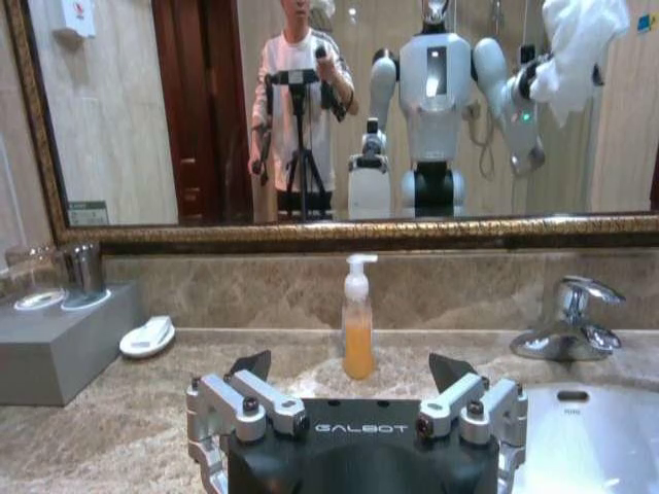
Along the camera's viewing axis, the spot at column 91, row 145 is 91.0 centimetres out.
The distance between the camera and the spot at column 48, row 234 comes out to 71.1 centimetres.
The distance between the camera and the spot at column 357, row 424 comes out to 12.8 centimetres.
